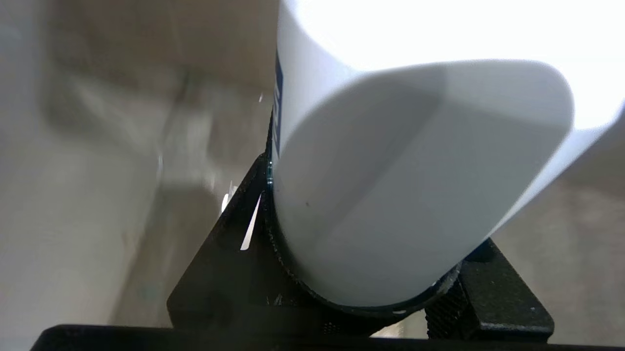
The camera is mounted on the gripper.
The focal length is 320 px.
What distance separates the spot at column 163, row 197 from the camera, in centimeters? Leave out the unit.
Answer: 40.7
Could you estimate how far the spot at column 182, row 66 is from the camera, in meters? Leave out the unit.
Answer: 0.464
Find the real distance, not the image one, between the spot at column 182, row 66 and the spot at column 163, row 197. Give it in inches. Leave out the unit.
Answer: 7.9
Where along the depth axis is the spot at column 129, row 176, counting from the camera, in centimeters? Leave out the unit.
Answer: 40.2
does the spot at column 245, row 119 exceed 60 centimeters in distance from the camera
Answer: Nope
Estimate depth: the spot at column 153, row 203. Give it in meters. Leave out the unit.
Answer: 0.401
